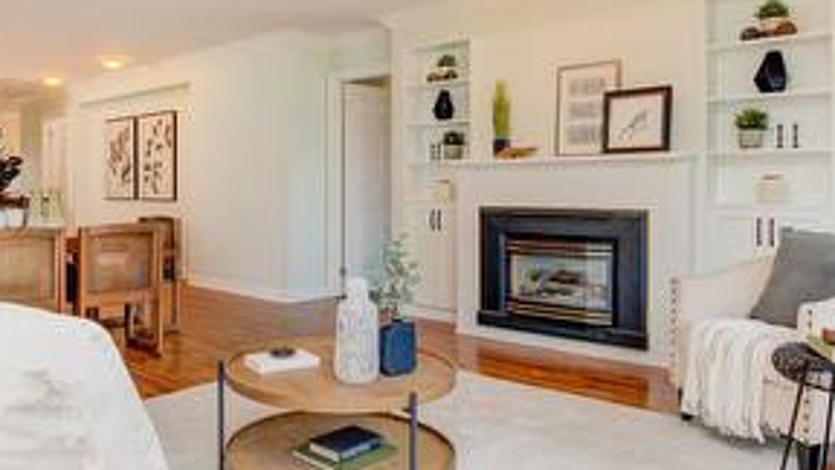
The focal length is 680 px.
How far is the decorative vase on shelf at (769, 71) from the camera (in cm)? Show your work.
Opposite edges: (771, 49), (771, 94)
Actual size ≈ 25.1 cm
Size in the image = 94 - 49 = 45 px
Depth = focal length × actual size / size in the image = 680 × 25.1 / 45 = 379.3 cm
